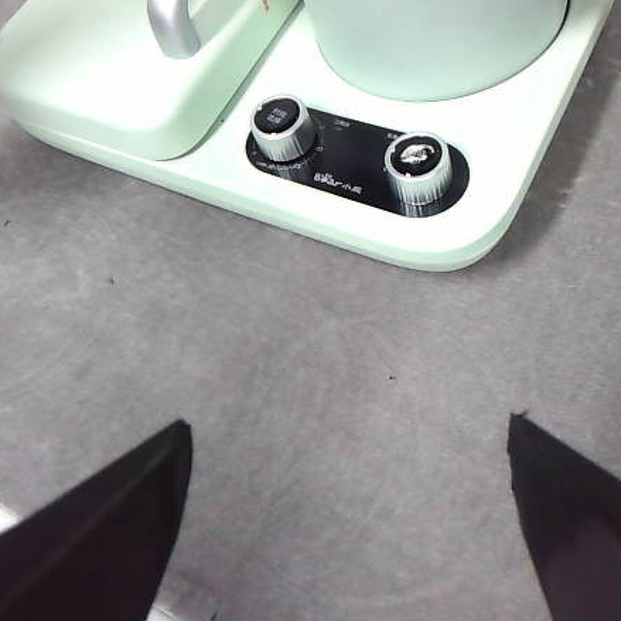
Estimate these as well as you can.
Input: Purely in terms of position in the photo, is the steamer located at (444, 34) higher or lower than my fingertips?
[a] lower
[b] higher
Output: b
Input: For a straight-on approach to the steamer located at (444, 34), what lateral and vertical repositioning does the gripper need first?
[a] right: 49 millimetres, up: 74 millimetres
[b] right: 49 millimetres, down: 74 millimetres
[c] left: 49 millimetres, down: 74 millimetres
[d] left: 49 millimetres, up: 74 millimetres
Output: a
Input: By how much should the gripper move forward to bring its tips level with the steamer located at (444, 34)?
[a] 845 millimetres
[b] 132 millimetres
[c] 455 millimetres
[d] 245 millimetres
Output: d
